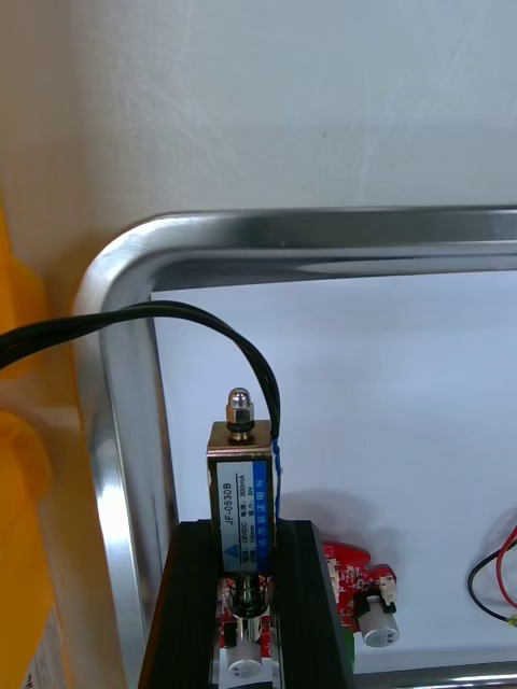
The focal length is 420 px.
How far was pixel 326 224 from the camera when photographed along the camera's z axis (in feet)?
0.414

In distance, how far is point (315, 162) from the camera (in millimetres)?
150

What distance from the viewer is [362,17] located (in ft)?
0.454

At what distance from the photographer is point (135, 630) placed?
170 millimetres

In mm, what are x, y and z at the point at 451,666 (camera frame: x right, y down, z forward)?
(110, 180, 226)

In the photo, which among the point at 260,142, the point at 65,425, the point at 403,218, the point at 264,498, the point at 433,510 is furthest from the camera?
the point at 433,510

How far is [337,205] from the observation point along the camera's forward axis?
15.4 cm

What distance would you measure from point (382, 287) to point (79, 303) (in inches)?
4.31

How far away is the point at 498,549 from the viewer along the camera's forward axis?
20.3 cm

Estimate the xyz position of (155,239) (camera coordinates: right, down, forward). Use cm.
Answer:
(-2.8, -2.8, 12.6)

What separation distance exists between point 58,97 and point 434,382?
0.176 meters

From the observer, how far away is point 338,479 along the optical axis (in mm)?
186

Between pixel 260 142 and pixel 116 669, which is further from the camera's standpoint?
pixel 116 669

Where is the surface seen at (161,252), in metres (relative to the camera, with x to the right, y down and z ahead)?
(-0.026, -0.025, 0.128)

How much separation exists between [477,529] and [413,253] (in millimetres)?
144

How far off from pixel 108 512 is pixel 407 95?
0.597ft

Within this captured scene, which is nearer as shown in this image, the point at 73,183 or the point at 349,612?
the point at 73,183

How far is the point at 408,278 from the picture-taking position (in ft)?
0.534

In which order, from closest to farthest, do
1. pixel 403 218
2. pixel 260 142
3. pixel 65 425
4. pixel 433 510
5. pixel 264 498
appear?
pixel 264 498, pixel 403 218, pixel 260 142, pixel 65 425, pixel 433 510

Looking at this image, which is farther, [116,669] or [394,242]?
[116,669]

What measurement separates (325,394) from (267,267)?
58 millimetres

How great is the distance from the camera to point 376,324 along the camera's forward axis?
16.7 centimetres
